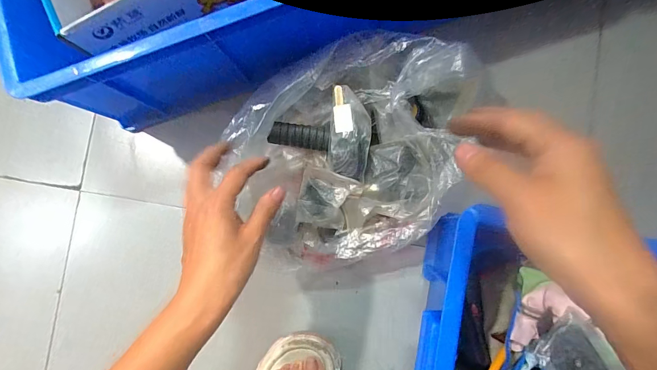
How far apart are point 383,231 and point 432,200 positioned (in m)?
0.06

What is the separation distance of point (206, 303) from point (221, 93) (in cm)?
25.9

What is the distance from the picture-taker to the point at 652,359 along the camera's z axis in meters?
0.14

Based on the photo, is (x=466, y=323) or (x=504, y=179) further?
(x=466, y=323)

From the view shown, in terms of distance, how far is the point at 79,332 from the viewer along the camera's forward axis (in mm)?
436

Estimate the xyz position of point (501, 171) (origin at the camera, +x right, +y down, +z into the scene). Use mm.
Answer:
(93, -8, 190)

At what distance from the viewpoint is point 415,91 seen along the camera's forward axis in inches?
13.58

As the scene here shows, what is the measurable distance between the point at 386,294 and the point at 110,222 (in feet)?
1.15

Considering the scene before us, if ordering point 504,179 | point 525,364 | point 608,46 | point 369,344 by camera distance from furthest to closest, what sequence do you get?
point 608,46
point 369,344
point 525,364
point 504,179

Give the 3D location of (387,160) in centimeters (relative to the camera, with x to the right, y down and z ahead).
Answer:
(6.2, -2.6, 36.8)

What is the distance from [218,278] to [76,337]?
0.32 m

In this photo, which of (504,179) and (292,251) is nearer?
(504,179)

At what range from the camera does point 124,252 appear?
1.461 ft

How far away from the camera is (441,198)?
33.7 cm

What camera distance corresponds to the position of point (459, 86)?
1.153 feet

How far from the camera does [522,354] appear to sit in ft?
1.08

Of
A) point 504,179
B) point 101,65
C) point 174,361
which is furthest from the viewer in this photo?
point 101,65

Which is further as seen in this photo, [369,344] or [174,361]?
[369,344]

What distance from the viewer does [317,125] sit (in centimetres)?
38.7

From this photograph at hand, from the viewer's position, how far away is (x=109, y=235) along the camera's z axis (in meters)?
0.44

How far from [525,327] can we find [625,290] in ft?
0.71

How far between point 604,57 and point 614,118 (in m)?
0.12

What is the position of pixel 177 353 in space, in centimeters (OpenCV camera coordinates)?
(-10.3, 11.5, 23.9)
